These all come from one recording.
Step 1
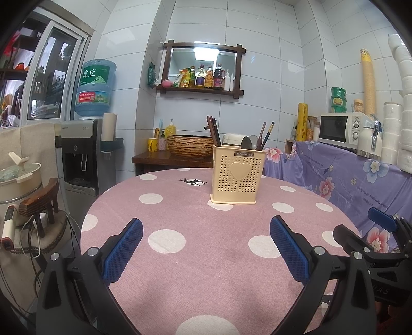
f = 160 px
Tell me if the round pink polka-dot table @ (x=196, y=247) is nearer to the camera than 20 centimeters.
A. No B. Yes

A. No

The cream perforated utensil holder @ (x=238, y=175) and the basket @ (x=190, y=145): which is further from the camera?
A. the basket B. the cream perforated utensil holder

A. the basket

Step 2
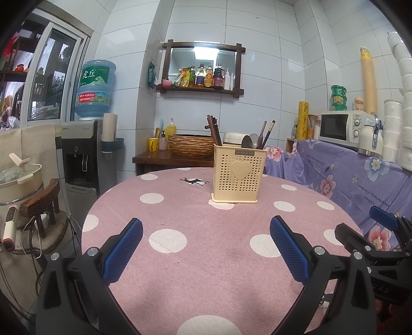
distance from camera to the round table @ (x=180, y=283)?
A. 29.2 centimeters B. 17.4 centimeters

B. 17.4 centimeters

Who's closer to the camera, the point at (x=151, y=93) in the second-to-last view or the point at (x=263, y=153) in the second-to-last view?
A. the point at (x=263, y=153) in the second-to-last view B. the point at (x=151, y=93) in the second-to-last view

A. the point at (x=263, y=153) in the second-to-last view

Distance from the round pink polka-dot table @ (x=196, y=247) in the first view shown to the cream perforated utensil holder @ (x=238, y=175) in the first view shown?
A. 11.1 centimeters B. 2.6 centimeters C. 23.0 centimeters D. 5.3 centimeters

C. 23.0 centimeters

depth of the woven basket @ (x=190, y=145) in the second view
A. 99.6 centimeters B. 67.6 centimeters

A. 99.6 centimeters

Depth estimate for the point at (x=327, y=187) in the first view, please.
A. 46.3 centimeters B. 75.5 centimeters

B. 75.5 centimeters

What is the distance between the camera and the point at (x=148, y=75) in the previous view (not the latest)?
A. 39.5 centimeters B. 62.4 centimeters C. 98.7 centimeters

C. 98.7 centimeters

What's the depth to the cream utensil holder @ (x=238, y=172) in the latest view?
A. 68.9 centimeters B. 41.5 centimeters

B. 41.5 centimeters

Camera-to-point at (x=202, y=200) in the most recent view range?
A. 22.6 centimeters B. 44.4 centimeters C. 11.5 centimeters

B. 44.4 centimeters

